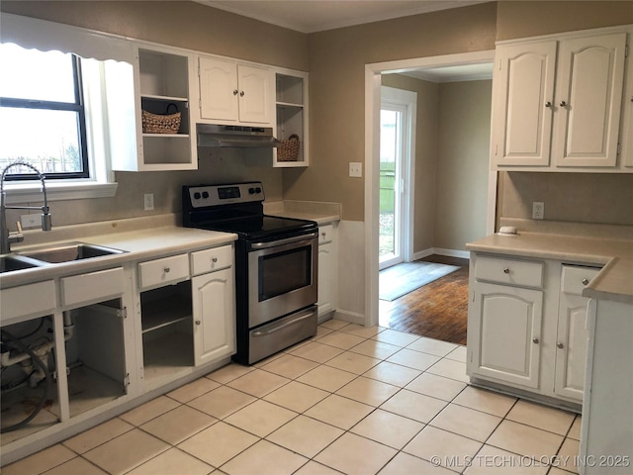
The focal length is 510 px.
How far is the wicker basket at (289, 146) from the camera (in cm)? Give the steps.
Endpoints: (292, 133), (292, 161)
Real size ~ 23.4 cm
Size in the image = 161 - 133 = 28 px
Depth = focal length * real size / size in the image = 510 * 23.4 / 28 = 426.2 cm
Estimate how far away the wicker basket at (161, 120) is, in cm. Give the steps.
Endpoints: (141, 118), (181, 118)
Real size ~ 25.1 cm
Size in the image = 181 - 141 = 40 px
Depth = focal length * real size / size in the image = 510 * 25.1 / 40 = 320.0 cm
